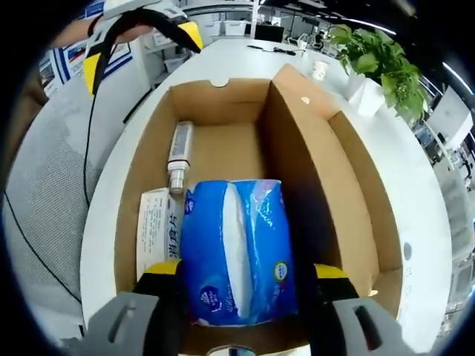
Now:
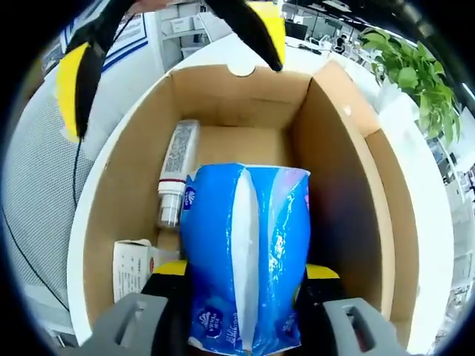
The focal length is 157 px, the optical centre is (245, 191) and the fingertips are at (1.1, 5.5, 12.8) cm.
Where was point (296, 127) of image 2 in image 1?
[265, 119]
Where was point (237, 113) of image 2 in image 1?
[220, 114]
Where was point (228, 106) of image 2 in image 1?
[213, 110]
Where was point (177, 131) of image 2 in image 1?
[178, 129]
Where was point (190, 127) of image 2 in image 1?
[187, 126]
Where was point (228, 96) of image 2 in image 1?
[212, 102]
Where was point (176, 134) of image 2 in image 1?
[177, 131]
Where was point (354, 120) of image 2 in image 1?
[314, 108]
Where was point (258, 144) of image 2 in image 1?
[238, 135]
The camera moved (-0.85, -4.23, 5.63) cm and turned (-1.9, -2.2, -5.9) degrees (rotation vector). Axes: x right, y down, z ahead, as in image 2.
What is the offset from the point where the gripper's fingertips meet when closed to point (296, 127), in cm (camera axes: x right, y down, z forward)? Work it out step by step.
In image 1: (265, 119)
Lens distortion: too large to triangulate
Estimated depth ≈ 16.9 cm
Right of the camera ≈ 6.1 cm
Down from the camera ≈ -7.5 cm
From the fingertips = (right, down, depth) - fingertips = (6.1, -7.5, 16.9) - (1.1, 5.5, 12.8) = (5.0, -13.0, 4.1) cm
Is that point where the fingertips would close? no
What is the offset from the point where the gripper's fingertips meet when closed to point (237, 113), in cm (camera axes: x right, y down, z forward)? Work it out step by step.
In image 1: (220, 114)
Lens distortion: small
With the camera's turn undone = (220, 114) rotated by (1.9, 2.2, 5.9) degrees = (234, 106)
Shift in y = 106 - 113 = -7 px, too small to triangulate
Estimated depth ≈ 17.2 cm
Right of the camera ≈ -1.0 cm
Down from the camera ≈ -9.3 cm
From the fingertips = (right, down, depth) - fingertips = (-1.0, -9.3, 17.2) - (1.1, 5.5, 12.8) = (-2.1, -14.8, 4.4) cm
Is that point where the fingertips would close? no
